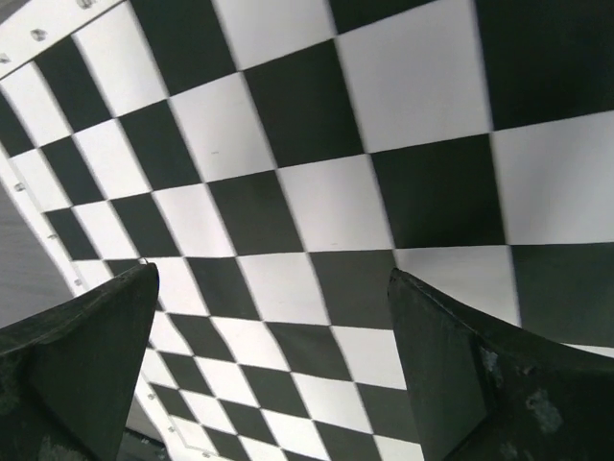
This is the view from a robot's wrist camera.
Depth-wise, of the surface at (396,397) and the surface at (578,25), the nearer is the surface at (578,25).
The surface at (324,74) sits 0.13 meters from the camera.
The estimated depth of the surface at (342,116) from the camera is 0.14 meters.
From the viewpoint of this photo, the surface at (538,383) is 0.07 meters away.
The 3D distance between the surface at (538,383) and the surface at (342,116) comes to 0.10 meters.
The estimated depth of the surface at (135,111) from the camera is 0.17 meters.
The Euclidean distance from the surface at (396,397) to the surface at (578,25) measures 0.16 meters.
